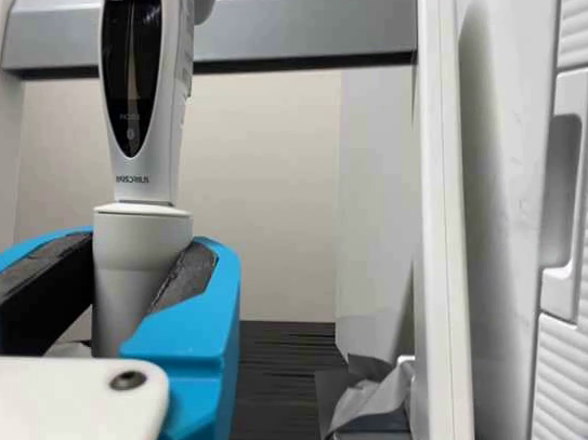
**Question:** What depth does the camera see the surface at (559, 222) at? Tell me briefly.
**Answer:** 0.221m, roughly.

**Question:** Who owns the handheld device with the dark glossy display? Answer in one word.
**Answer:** Unknown

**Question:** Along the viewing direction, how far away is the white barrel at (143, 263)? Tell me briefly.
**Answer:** 0.119m or so.

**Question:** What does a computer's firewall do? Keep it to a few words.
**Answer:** Filters network traffic.

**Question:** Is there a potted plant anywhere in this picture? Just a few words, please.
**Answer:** No, no plant visible.

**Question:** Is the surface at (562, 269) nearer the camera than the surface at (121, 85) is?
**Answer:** No

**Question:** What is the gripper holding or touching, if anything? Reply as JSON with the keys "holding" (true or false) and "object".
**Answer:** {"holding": true, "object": "white and grey pipette"}

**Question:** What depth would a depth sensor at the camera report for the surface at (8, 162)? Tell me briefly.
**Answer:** Looks like 0.296m.

